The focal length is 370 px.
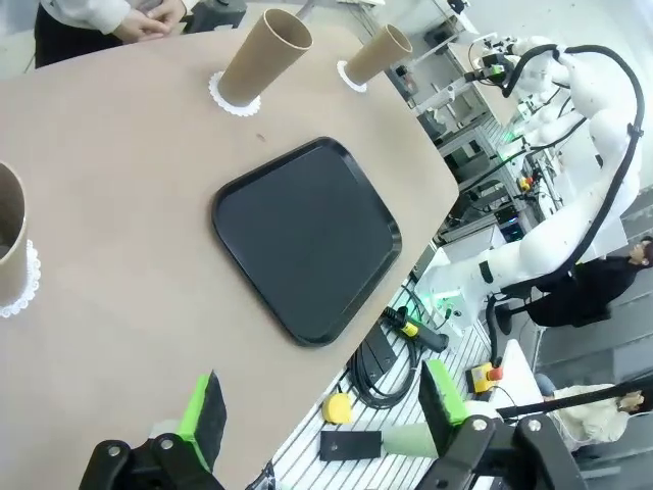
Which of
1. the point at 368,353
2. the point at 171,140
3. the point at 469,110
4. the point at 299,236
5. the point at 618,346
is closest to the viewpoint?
the point at 171,140

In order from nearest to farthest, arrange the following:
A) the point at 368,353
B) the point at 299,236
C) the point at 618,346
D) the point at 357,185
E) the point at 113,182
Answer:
the point at 113,182
the point at 299,236
the point at 357,185
the point at 368,353
the point at 618,346

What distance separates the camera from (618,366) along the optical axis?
7.912 ft

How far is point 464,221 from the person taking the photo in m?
2.811

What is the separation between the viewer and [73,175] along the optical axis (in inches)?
14.04

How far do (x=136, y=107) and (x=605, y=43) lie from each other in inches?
216.06

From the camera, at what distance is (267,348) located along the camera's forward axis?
0.456 meters

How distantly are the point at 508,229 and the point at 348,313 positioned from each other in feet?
7.478

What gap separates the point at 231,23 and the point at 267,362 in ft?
5.184

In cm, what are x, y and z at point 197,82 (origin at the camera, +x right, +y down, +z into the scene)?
(-20.1, -26.4, 52.0)

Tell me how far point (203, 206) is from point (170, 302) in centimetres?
13.6

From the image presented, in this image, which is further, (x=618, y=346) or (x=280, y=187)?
(x=618, y=346)

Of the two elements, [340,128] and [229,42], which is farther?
[340,128]

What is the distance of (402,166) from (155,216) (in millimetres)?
587

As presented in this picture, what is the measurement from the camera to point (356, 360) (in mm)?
715

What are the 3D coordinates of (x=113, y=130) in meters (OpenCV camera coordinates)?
(-0.271, -0.153, 0.405)

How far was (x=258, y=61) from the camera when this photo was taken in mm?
468

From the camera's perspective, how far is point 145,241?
39.7 cm

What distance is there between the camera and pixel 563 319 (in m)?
2.421

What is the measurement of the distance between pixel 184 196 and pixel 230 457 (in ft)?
1.069

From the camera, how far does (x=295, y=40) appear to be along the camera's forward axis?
19.39 inches

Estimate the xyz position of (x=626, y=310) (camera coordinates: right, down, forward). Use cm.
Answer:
(311.0, 63.3, 284.5)

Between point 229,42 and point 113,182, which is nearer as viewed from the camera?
point 113,182
